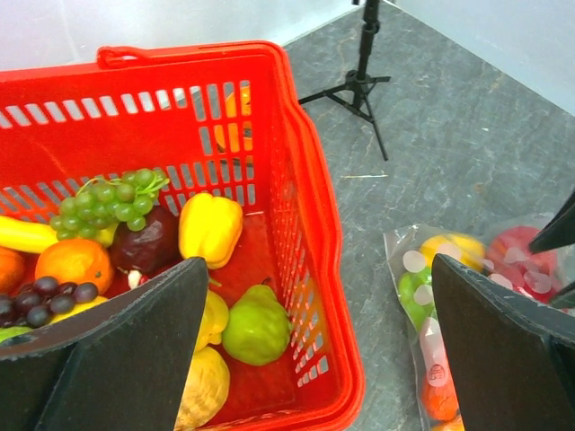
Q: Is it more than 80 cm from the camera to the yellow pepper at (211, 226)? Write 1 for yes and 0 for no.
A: 0
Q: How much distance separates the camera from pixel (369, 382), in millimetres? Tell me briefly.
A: Pixel (369, 382) is at a depth of 424 mm.
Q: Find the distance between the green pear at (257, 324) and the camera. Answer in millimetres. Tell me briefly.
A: Relative to the camera, the green pear at (257, 324) sits at a depth of 387 mm.
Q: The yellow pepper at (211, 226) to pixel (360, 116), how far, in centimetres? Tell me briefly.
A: The actual distance between the yellow pepper at (211, 226) and pixel (360, 116) is close to 30.9 cm.
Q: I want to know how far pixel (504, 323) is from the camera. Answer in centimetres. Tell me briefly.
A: From where the picture was taken, pixel (504, 323) is about 8.5 cm away.
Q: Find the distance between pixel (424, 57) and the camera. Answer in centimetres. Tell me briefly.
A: In camera coordinates, pixel (424, 57) has a depth of 70.6 cm.
